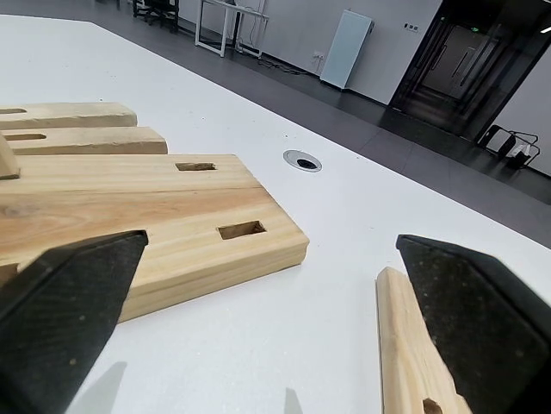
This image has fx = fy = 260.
(1) What depth does the camera see the point at <261, 243> at?
A) 6.1in B) 3.9in C) 1.6in D) 2.5in
Solution: A
(2) What depth does the camera see the point at <505, 325> at?
A) 1.2in B) 2.1in
Solution: B
(3) What depth does the camera see the point at <220, 205> at?
A) 18.9in B) 6.7in C) 11.2in
Solution: B
(4) What depth does the camera see the point at <287, 319> at?
A) 8.4in B) 5.9in C) 12.0in
Solution: B
(5) What depth does the camera see the point at <140, 252> at?
A) 0.9in B) 0.5in C) 1.8in D) 3.6in
Solution: D
